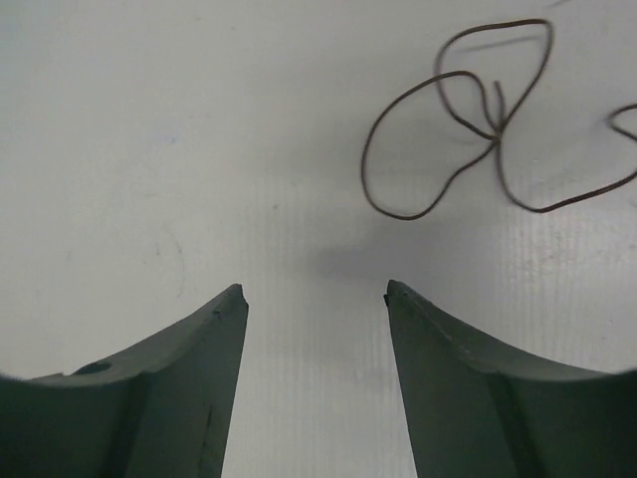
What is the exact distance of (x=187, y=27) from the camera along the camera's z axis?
0.773 feet

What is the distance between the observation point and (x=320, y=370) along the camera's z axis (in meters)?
0.220

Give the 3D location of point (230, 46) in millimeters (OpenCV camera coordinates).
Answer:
(-52, -115, 228)

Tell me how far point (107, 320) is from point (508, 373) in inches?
10.68

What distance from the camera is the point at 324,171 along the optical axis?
0.214m

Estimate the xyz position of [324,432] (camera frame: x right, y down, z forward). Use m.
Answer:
(0.004, 0.110, 0.222)

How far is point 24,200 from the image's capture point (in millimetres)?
283

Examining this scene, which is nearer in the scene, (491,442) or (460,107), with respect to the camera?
(491,442)

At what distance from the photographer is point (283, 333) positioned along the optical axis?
226 millimetres

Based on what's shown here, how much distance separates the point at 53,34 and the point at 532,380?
1.119ft

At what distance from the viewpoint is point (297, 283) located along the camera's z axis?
22.1cm

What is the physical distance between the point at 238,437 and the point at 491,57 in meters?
0.257

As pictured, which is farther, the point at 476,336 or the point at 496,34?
the point at 496,34

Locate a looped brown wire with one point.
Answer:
(438, 129)

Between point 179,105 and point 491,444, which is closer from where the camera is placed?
point 491,444

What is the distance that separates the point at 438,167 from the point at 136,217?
190 mm

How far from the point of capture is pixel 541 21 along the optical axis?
0.182 metres

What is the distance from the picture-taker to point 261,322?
230 mm
